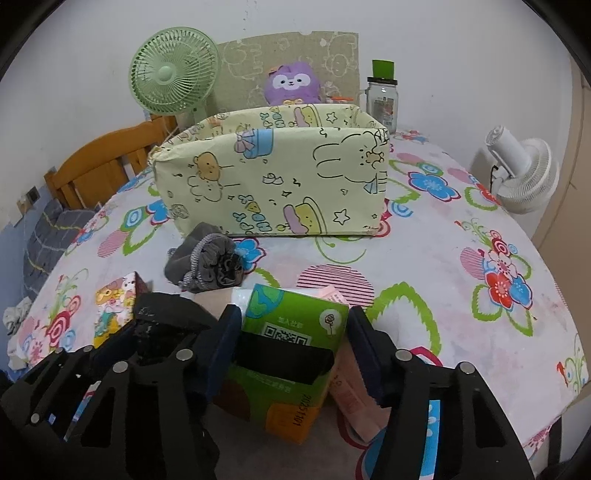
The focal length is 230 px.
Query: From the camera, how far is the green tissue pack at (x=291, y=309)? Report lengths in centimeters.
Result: About 10.5 cm from the camera.
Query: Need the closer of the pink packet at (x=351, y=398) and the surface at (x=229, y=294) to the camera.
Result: That would be the pink packet at (x=351, y=398).
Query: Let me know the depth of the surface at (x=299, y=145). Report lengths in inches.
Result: Close to 5.6 in.
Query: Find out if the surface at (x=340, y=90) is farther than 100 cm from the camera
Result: no
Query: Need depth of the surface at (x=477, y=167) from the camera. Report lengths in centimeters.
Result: Roughly 58.6 cm from the viewpoint.
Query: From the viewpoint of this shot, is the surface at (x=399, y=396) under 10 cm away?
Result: yes
